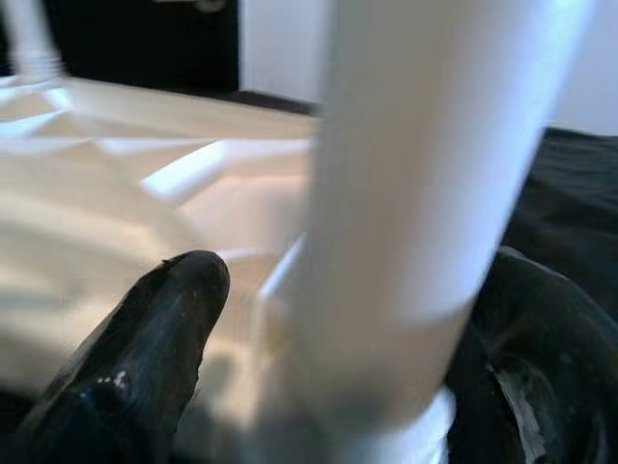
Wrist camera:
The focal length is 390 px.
Let me know whether pixel [463, 242] is farther from the camera than 11 cm.
(1) No (2) Yes
1
Please report the distance between the lens and pixel [460, 134].
(1) 1 cm (2) 2 cm (3) 3 cm (4) 6 cm
4
Need depth of pixel [173, 426] from the camera.
(1) 21 cm (2) 7 cm (3) 12 cm
2
